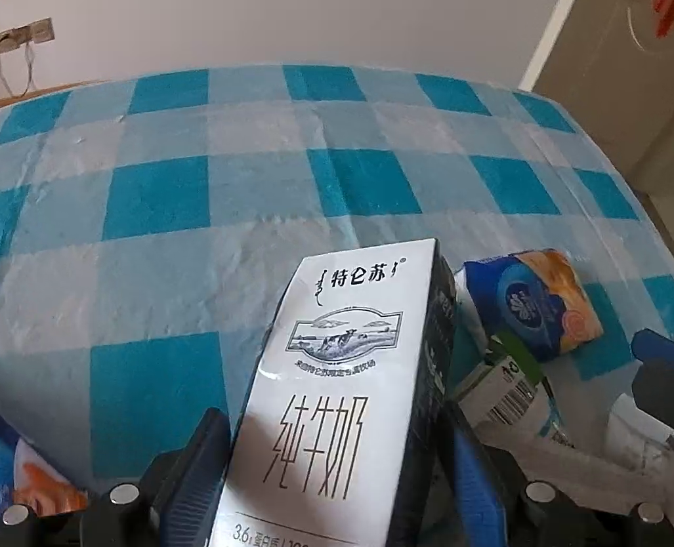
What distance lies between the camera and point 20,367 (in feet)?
0.425

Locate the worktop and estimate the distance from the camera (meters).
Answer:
(182, 198), 0.195 meters

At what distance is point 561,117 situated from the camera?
35.2 centimetres

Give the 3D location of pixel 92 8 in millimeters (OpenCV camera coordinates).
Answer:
(-789, -900, 932)

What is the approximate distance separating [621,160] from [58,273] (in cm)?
168.1

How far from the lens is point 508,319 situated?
0.169 m

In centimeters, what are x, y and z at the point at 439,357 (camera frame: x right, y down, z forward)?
(3.0, 2.4, 11.4)

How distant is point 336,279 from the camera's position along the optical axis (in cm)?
13.3

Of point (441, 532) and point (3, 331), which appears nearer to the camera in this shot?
point (441, 532)

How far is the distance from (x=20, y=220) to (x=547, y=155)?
1.227 ft

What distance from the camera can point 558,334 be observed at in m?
0.171

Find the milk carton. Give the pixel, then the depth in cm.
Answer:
(331, 446), 9.3 cm

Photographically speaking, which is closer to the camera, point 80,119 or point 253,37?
point 80,119

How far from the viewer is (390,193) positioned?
8.74 inches

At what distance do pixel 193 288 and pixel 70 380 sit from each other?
0.220 ft

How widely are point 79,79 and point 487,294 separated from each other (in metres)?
1.581

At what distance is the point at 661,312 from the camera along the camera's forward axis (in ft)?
0.724

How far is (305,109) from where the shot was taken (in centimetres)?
25.7

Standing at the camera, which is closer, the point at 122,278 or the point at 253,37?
the point at 122,278
